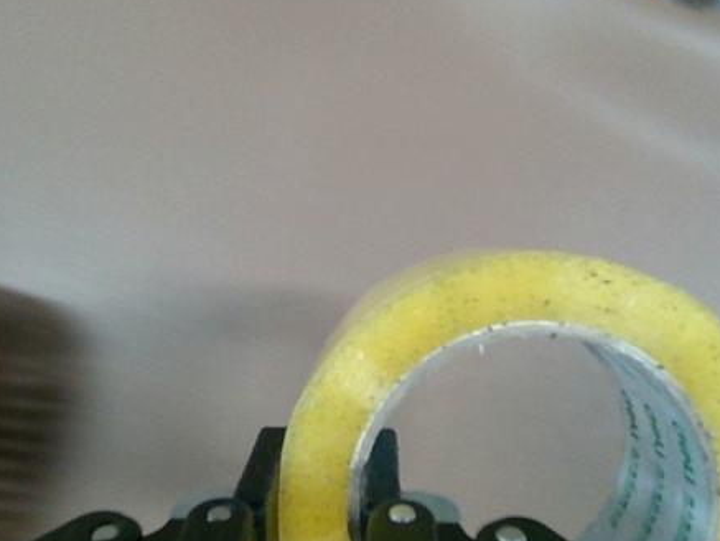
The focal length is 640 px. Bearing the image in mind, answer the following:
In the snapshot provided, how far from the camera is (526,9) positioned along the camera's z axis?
37.3cm

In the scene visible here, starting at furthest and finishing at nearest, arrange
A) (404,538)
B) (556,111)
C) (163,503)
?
(556,111), (163,503), (404,538)

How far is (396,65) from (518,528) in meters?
0.30

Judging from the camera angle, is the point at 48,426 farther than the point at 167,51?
No

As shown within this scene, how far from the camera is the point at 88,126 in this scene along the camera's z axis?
365mm

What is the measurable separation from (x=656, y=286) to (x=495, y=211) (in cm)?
23.9

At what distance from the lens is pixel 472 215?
1.180 ft

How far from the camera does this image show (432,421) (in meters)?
0.35

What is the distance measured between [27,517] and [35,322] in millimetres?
102

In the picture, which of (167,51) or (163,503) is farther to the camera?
(167,51)

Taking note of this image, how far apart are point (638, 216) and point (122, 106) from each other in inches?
11.91

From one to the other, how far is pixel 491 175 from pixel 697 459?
25.0cm

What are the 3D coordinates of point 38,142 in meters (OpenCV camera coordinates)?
(-0.184, -0.073, 0.364)

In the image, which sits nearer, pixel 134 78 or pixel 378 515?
pixel 378 515

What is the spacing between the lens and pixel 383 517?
12.0cm

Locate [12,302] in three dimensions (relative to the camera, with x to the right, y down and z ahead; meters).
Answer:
(-0.191, 0.018, 0.352)

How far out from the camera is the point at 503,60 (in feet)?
1.21

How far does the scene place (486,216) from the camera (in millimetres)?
360

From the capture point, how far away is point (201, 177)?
362mm

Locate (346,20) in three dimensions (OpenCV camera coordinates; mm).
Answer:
(-8, -148, 372)

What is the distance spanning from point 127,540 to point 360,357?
53 mm

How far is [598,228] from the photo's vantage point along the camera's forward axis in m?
0.36

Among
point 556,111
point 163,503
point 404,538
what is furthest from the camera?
point 556,111
